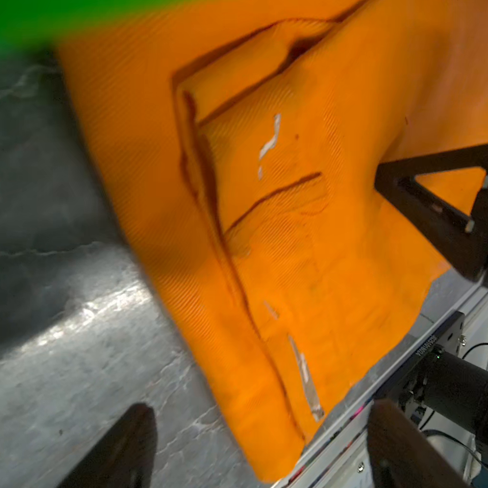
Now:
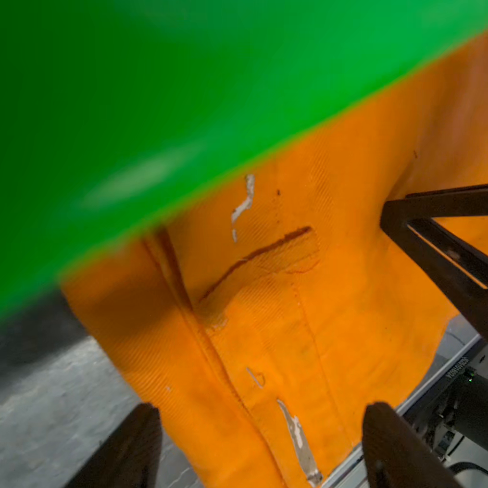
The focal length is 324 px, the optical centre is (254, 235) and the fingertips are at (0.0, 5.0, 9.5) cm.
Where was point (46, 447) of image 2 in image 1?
[2, 439]
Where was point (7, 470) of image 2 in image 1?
out of view
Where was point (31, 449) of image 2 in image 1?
out of view
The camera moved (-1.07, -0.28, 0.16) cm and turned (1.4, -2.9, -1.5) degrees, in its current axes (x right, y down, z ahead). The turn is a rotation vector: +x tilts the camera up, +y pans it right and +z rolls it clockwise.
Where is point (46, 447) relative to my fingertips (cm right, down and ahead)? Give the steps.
Match in image 1: (2, 439)
Lens distortion: small
With the camera's turn undone = (2, 439) rotated by (-1.4, 2.9, 1.5) degrees = (19, 436)
Parallax in x = 19 − 46 = -27 px
Pixels from centre = 19 − 254 = -235 px
Depth = (focal length × move right − pixels from centre × move ahead) ÷ parallax = (324 × (-1.07) − (-235) × 0.16) ÷ (-27) = (-346.68 − (-37.6)) ÷ (-27) = -309.08 ÷ (-27) = 11.4 cm
Right of the camera ≈ -7.3 cm
Down from the camera ≈ 7.0 cm
From the fingertips = (right, down, depth) − fingertips = (-7.3, 7.0, 11.4) − (0.0, 5.0, 9.5) = (-7.3, 2.0, 1.9) cm
Between the fingers? no
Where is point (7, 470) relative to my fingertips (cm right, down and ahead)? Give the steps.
Match in image 1: out of view, so can't triangulate
Depth ≈ 10.9 cm
Right of the camera ≈ -8.3 cm
Down from the camera ≈ 7.4 cm
From the fingertips = (right, down, depth) − fingertips = (-8.3, 7.4, 10.9) − (0.0, 5.0, 9.5) = (-8.3, 2.4, 1.4) cm
Between the fingers? no
